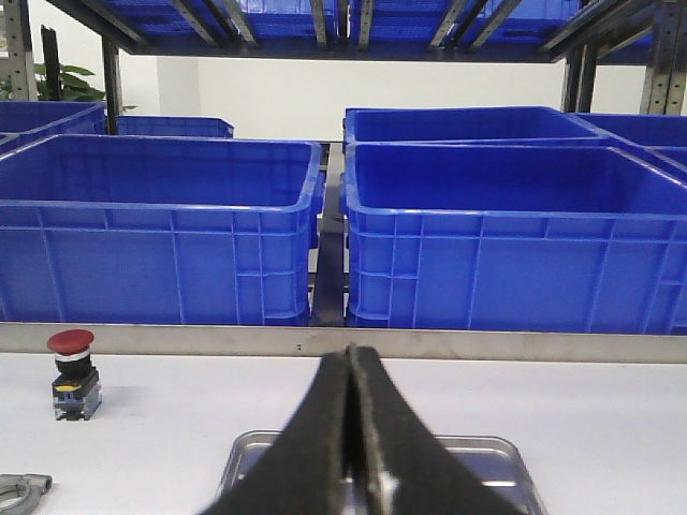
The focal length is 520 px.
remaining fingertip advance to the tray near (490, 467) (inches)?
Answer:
I'd say 8.8 in.
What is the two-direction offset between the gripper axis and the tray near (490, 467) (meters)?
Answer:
The gripper should go 0.112 m to the right and 0.234 m down.
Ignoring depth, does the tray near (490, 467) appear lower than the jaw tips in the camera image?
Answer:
Yes.
